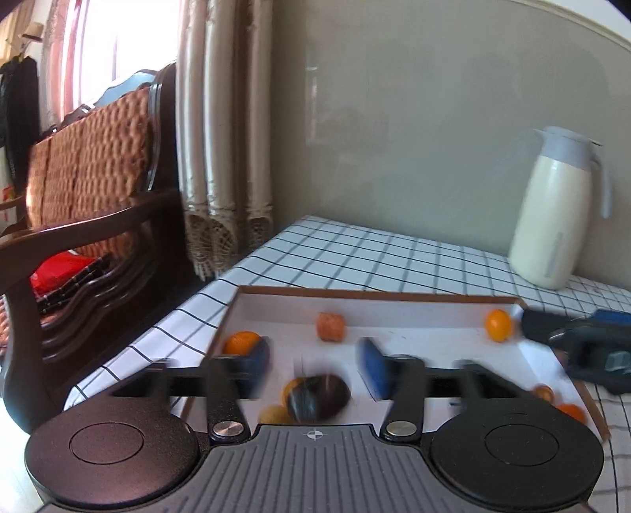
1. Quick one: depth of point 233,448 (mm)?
Maybe 54 mm.
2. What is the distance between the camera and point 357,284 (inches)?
Point 357,284 sits about 15.5 in away.
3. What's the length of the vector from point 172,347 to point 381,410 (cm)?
~21.1 cm
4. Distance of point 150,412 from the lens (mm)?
The camera is 61 mm from point 150,412.
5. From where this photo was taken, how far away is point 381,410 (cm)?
About 21.8 cm.
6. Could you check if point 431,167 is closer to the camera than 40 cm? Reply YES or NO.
NO
